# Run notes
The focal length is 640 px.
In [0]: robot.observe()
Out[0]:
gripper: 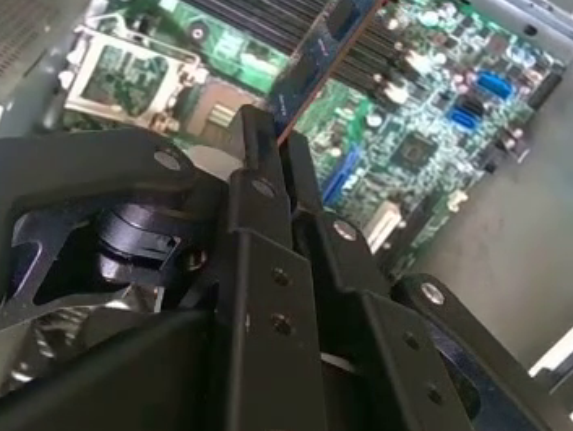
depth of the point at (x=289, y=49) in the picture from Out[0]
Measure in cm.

34.3

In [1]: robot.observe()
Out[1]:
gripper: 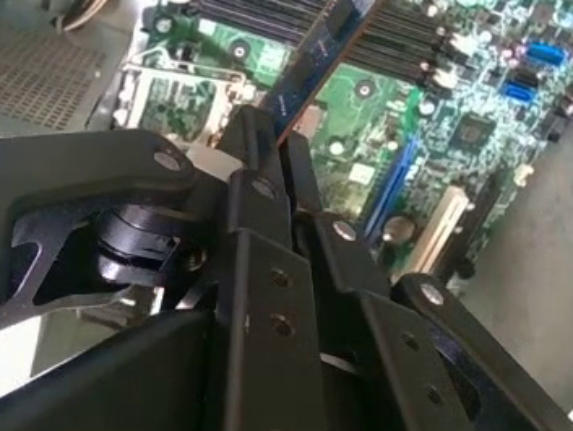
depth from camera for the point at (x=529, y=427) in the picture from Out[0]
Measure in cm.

9.7

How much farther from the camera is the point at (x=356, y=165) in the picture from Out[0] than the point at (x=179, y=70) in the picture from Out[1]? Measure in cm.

5.7

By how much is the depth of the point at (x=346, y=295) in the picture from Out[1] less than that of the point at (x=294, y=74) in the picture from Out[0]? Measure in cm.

5.8

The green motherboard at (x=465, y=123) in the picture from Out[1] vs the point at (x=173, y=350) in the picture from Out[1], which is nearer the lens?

point at (x=173, y=350) in the picture from Out[1]

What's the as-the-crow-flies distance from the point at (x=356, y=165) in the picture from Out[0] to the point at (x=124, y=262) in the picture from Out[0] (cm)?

29.4

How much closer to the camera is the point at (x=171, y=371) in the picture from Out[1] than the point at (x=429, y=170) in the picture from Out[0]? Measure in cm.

31.7

